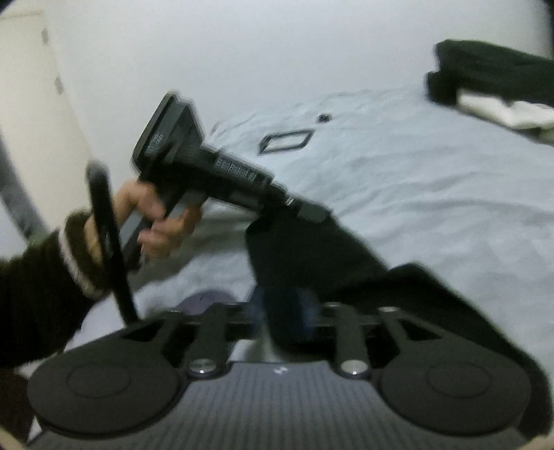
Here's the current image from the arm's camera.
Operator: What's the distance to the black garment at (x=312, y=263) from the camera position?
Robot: 190 millimeters
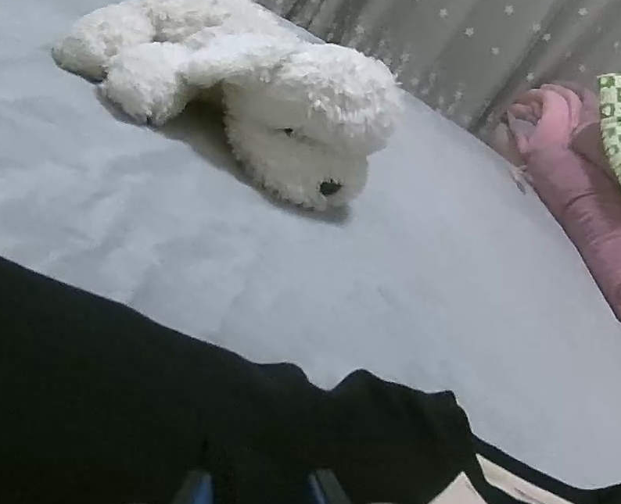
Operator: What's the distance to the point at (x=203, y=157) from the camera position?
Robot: 394 millimeters
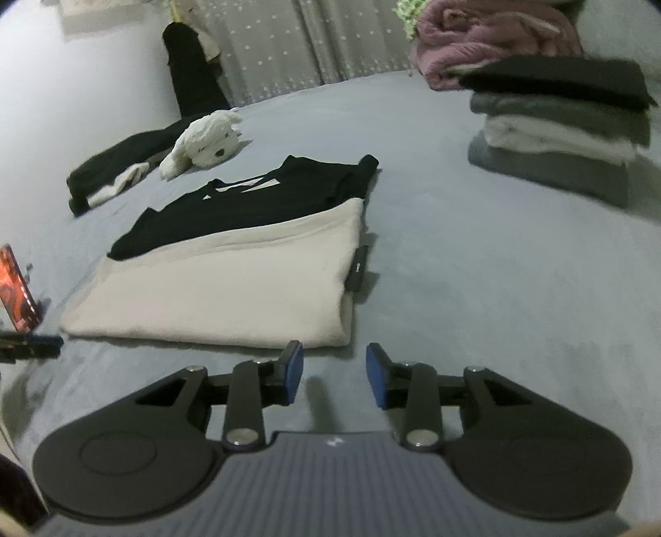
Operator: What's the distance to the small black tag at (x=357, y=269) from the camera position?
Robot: 215 millimeters
